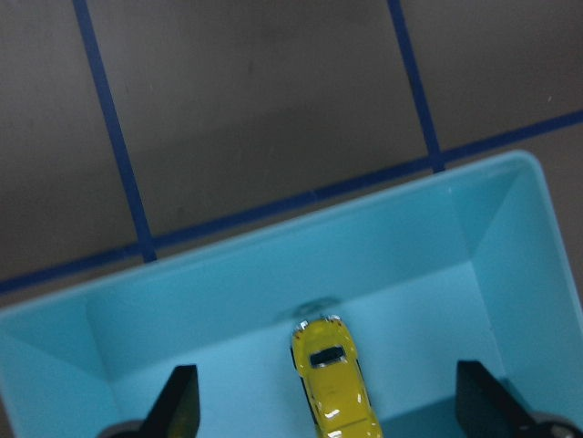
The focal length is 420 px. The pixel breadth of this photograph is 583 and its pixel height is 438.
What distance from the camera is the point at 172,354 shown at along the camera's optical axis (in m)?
0.34

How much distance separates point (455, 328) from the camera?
0.34 metres

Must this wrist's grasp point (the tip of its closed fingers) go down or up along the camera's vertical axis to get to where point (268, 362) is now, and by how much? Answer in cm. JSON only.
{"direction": "down", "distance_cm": 5.6}

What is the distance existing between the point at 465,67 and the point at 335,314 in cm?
24.1

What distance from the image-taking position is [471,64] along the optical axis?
1.210ft

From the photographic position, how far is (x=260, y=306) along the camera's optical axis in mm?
343

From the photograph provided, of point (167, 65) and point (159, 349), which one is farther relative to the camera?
point (167, 65)

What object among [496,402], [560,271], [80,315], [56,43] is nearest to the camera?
[496,402]

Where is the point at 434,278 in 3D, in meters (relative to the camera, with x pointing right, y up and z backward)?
(0.115, -0.048, -0.343)

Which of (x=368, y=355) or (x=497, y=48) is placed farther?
(x=497, y=48)

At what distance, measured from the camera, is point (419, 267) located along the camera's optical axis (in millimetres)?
344

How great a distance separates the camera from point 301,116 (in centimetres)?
36.2

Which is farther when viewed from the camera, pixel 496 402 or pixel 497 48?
pixel 497 48

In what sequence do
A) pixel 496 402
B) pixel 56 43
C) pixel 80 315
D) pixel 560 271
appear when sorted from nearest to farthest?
pixel 496 402
pixel 560 271
pixel 80 315
pixel 56 43

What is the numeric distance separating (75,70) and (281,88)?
0.18 meters

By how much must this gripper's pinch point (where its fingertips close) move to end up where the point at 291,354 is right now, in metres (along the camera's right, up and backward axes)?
(-0.013, -0.048, -0.170)

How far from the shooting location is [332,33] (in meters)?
0.37

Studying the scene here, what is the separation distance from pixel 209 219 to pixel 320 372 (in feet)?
0.50

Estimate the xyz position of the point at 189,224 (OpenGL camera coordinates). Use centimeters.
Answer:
(-8.8, -0.4, -35.6)

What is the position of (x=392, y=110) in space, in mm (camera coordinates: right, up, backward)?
(84, 92, -363)

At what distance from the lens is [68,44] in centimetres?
36.2

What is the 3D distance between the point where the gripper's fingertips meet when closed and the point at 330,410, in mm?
162

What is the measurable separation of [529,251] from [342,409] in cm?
16.7

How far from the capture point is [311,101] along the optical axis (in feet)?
1.19

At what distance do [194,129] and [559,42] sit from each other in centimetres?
33.0

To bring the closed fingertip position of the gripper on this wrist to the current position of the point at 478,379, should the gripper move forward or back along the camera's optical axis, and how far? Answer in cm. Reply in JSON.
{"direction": "back", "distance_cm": 3.0}

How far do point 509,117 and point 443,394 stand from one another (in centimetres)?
24.0
